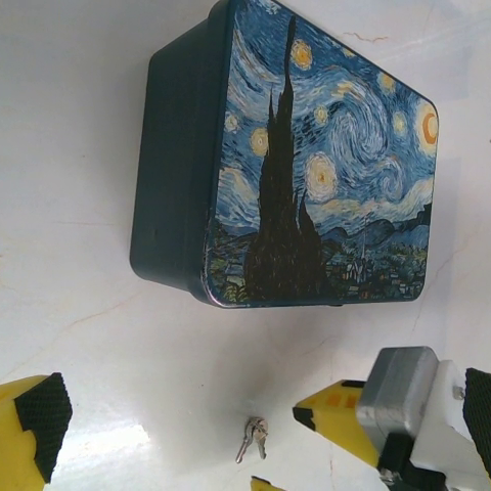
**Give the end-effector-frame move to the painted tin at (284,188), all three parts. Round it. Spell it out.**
right by zero inches, up by one inch and forward by four inches

